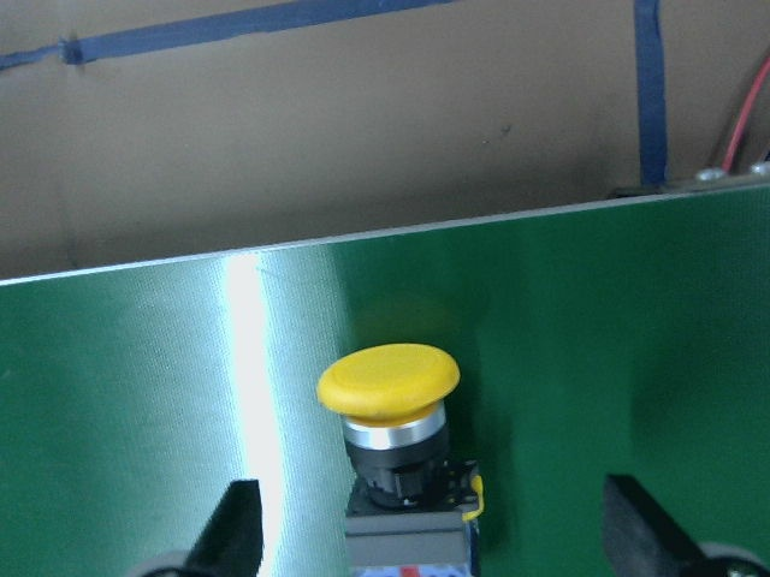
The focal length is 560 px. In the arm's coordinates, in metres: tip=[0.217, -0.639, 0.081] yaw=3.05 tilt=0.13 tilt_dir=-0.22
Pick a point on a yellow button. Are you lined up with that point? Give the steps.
Yellow button: at (389, 381)
Going straight down, the gripper lands at: (428, 489)
Offset right in the picture: about -0.010 m
Offset up in the picture: about 0.032 m
Picture right, in the arm's axes = (cos(yaw), sin(yaw)) = (cos(3.05), sin(3.05)) = (-0.996, 0.091)
Picture up, in the arm's axes = (-sin(yaw), cos(yaw)) = (-0.091, -0.996)
Move = offset right * picture right + offset up * picture up = -0.010 * (-0.996, 0.091) + 0.032 * (-0.091, -0.996) = (0.007, -0.033) m
Goal = tip + move = (0.217, -0.639) + (0.007, -0.033) = (0.224, -0.672) m
Length of the move = sqrt(0.007^2 + (-0.033)^2) = 0.034 m
Lined up (within 0.02 m)? 0.034 >= 0.02, so no
